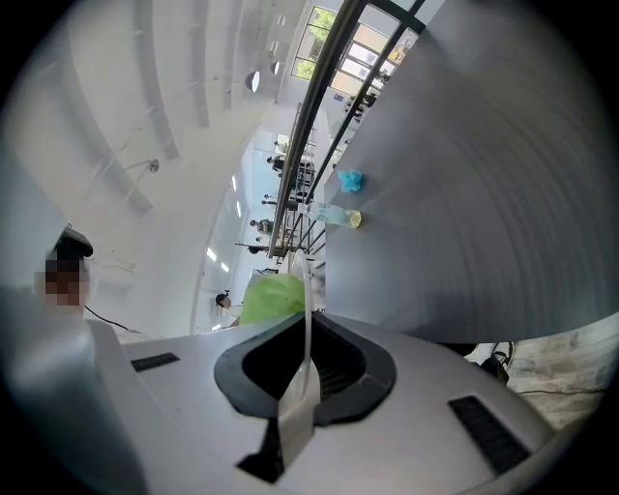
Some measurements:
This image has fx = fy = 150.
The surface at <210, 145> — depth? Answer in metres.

It's about 2.599 m away.

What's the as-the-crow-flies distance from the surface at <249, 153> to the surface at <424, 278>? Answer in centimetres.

Straight line: 566.1 cm.

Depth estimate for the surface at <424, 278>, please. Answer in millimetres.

227 mm from the camera.

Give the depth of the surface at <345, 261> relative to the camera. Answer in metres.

I'd estimate 0.518 m.

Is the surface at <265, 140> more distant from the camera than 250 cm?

Yes.

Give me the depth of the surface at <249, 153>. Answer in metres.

Somewhere near 4.301 m.

